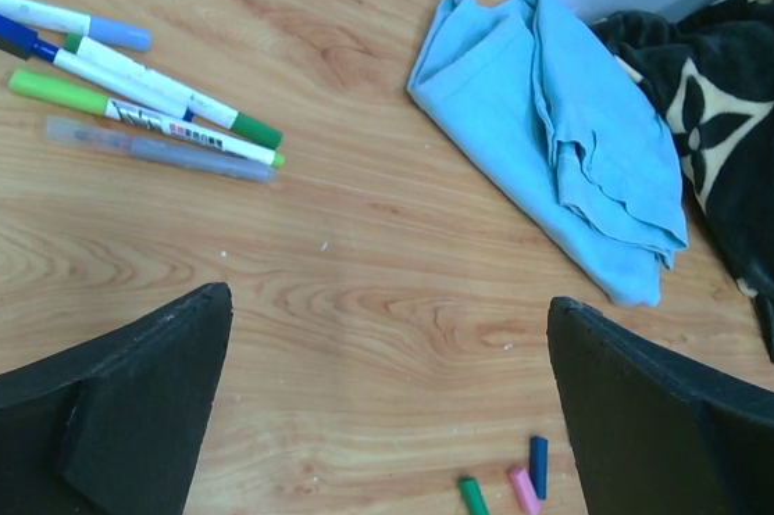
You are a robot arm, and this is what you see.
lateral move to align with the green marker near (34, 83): Left 17.5 centimeters
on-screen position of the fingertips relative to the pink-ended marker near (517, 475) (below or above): Above
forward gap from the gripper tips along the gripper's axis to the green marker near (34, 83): 13.7 centimeters
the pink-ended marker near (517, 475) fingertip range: 27.7 centimeters
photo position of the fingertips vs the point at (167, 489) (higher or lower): Higher
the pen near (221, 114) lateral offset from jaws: Left 10.0 centimeters
